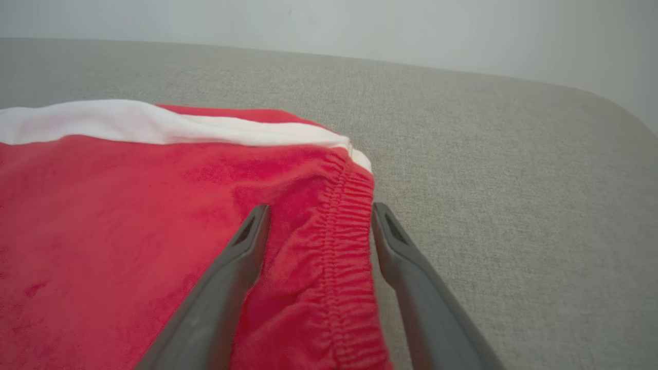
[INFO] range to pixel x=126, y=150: 15.4 cm.
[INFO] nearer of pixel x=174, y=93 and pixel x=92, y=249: Pixel x=92, y=249.
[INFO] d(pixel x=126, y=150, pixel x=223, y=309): 14.6 cm.
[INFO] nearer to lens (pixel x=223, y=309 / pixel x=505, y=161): Pixel x=223, y=309.
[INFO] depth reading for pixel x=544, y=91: 27.4 cm.
